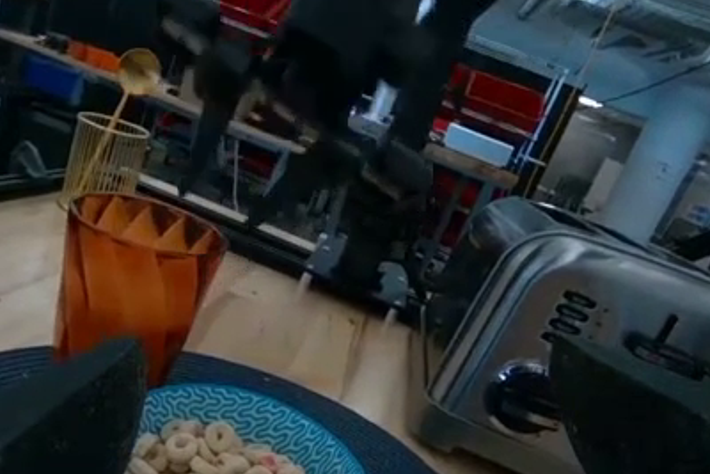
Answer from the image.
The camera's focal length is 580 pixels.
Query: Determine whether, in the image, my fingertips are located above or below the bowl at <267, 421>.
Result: above
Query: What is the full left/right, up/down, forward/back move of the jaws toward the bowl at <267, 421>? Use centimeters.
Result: 3.2 cm to the left, 12.1 cm down and 15.5 cm forward
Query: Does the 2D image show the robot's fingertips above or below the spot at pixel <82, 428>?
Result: above
